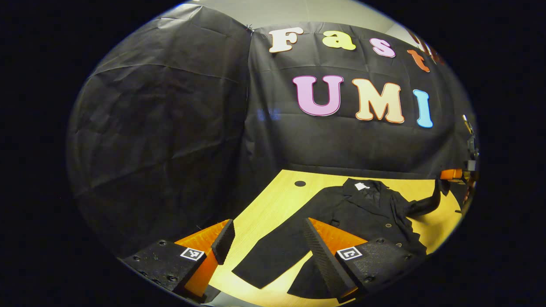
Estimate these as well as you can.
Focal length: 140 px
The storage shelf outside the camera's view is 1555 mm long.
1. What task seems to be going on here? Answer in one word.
Folding
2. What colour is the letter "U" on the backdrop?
Purple or pinkish-purple
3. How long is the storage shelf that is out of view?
The storage shelf is 1555 mm long.
4. Which one's nearer, the surface at (286, 53) or the surface at (386, 171)?
surface at (386, 171)
5. Can you tell if the surface at (266, 141) is closer to the camera than the surface at (302, 178)? Yes or no?
no
6. distance from camera to the garment @ (358, 214)? In inches, please. Number only.
13.0
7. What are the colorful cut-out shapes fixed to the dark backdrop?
They are letters spelling "Fast UMI".
